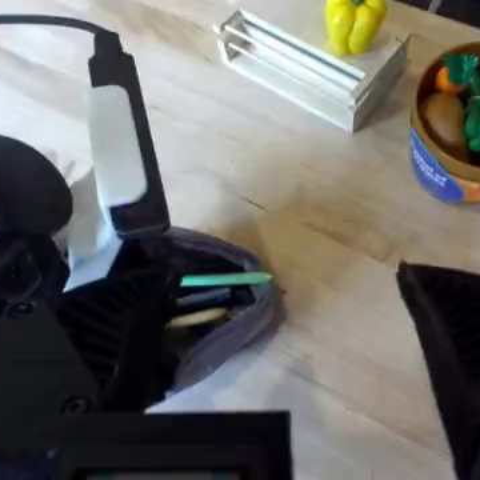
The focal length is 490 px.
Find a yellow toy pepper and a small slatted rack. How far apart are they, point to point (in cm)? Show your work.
Yellow toy pepper: at (355, 23), depth ≈ 46.6 cm
Small slatted rack: at (306, 67), depth ≈ 54.0 cm
Offset across the image ≈ 4.7 cm
Depth offset = 54.0 - 46.6 = 7.4 cm
Distance = sqrt(offset across the image^2 + depth offset^2) = sqrt(4.7^2 + 7.4^2) = 8.8 cm
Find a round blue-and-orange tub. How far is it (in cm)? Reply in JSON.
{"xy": [438, 174], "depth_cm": 45.0}
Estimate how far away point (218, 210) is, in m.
0.523
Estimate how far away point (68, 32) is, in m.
0.628
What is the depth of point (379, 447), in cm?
43.0
